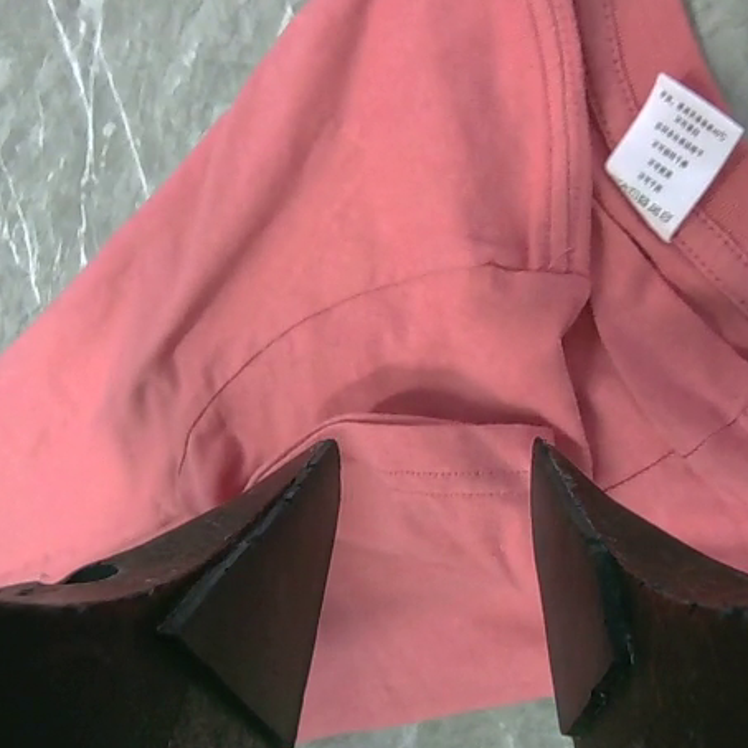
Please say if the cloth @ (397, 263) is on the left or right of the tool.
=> Left.
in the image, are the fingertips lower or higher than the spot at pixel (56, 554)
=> Higher.
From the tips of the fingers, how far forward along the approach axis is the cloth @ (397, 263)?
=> Around 0.083 m.
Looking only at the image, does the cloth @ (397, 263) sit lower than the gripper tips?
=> No.
